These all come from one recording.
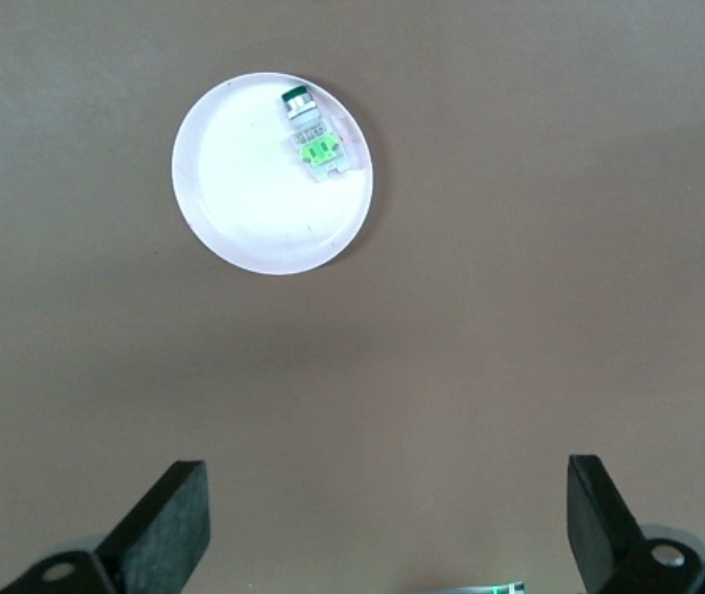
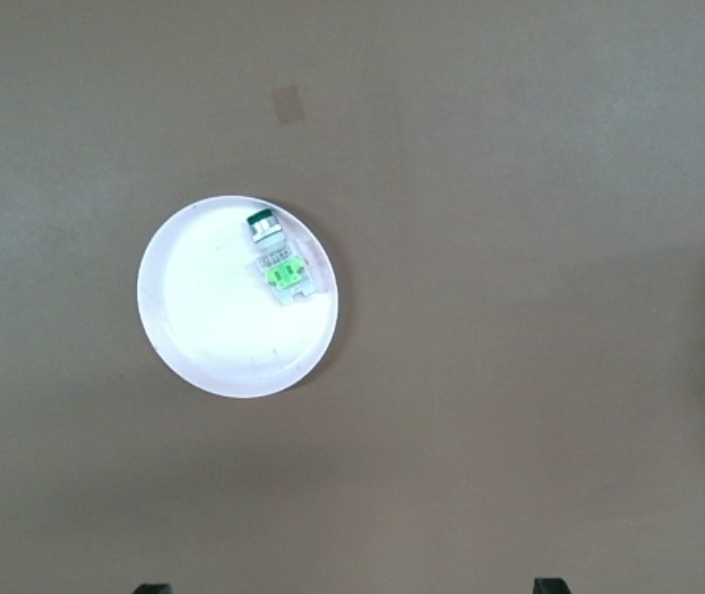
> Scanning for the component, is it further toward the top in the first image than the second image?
yes
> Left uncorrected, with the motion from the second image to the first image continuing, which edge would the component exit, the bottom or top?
top
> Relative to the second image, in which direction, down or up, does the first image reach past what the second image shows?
down
